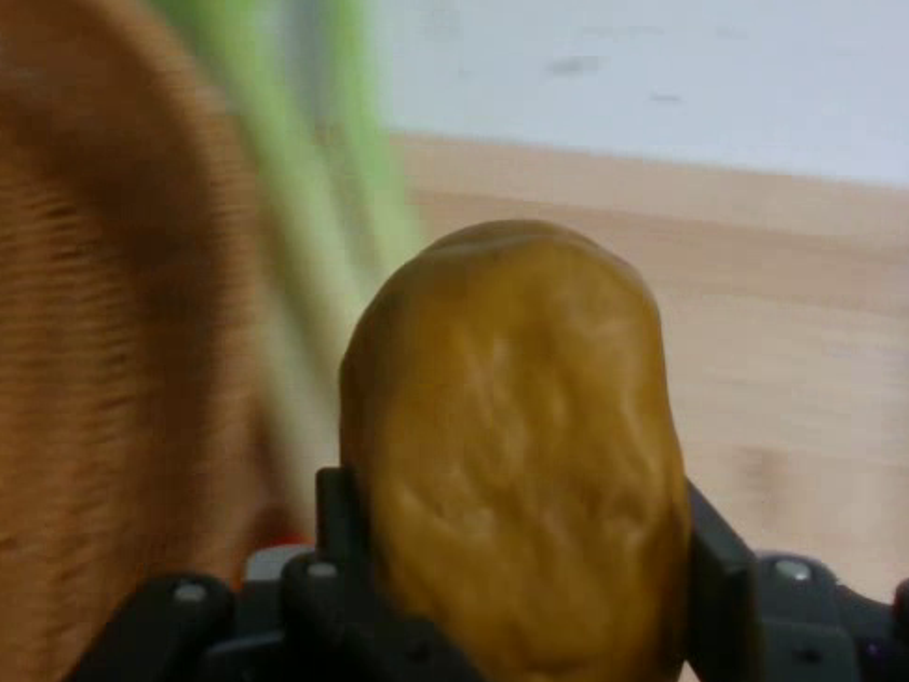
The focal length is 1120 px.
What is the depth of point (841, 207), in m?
0.389
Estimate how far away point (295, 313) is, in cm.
33.1
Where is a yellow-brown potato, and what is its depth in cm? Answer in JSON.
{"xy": [515, 455], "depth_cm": 14.5}
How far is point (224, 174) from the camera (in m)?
0.308
